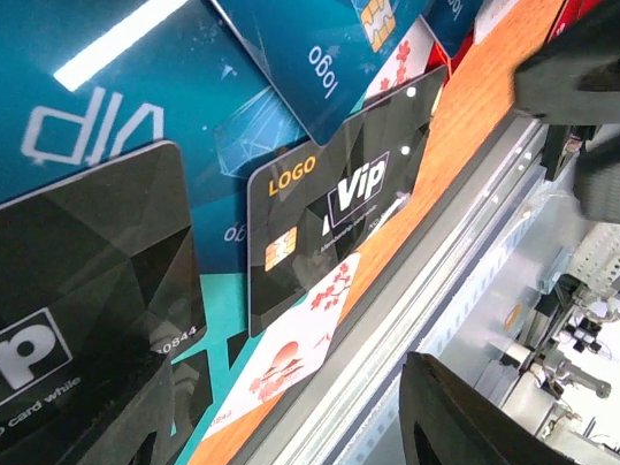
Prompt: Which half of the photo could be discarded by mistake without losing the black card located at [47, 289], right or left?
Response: right

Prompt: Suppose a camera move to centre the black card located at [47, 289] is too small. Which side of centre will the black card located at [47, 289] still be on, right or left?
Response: left

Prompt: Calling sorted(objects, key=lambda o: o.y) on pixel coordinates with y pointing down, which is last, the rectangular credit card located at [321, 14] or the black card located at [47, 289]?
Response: the black card

